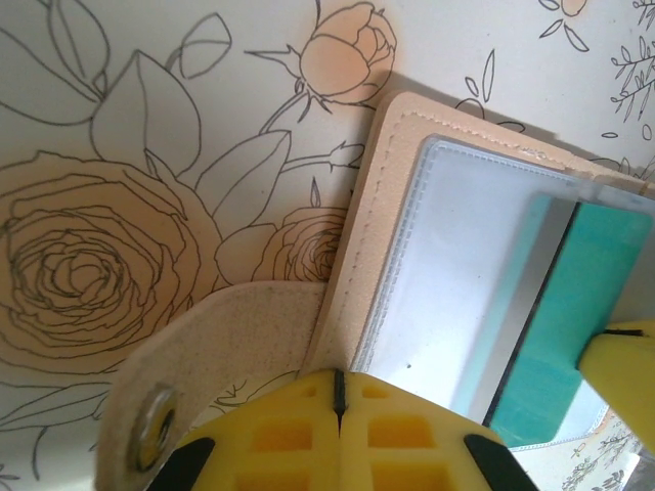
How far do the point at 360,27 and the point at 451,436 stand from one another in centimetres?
7.0

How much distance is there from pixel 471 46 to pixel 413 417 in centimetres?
7.3

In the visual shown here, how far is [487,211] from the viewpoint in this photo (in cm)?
9.4

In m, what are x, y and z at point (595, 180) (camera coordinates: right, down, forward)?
(0.074, -0.018, 0.110)

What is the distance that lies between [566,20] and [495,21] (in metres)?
0.022

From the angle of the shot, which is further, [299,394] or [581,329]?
[581,329]

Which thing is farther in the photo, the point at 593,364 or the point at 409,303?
the point at 593,364

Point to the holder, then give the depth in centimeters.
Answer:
[379,204], 8.0 centimeters

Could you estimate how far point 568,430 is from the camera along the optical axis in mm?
153

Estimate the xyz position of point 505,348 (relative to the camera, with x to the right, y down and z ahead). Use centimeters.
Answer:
(5.0, 3.0, 11.5)

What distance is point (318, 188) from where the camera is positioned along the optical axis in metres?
0.077

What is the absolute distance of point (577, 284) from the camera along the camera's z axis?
118 mm

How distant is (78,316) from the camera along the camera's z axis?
0.214ft

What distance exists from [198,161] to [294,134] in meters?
0.017

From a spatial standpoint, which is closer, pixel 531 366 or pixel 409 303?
pixel 409 303

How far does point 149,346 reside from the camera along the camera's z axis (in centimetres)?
7.2

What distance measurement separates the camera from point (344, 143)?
0.076 m

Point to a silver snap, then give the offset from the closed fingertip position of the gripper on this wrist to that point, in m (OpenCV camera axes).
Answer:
(154, 425), offset (-0.034, -0.002, -0.021)

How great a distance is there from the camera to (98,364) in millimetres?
70
